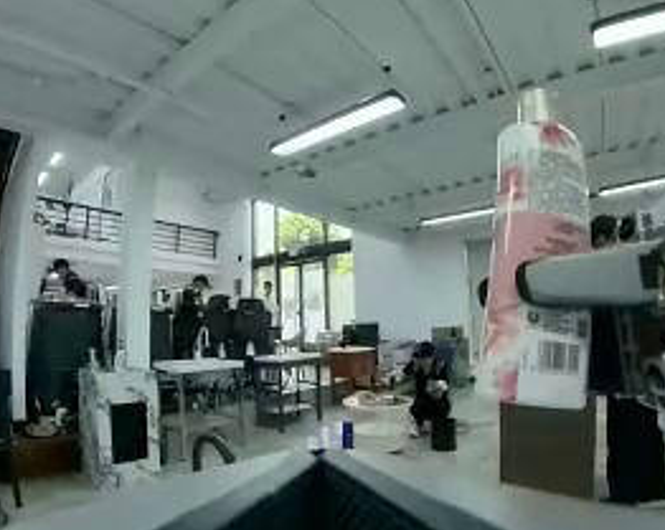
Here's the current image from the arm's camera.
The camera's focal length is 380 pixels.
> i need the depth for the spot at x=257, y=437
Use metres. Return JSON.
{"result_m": 3.6}
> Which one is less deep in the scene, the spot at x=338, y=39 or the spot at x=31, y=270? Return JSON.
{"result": "spot at x=338, y=39"}
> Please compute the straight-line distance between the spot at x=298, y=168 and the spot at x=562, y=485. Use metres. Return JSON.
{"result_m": 3.5}
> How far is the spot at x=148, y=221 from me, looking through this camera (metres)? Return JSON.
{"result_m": 3.2}
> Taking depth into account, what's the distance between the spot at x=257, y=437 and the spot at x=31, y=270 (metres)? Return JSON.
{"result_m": 2.6}
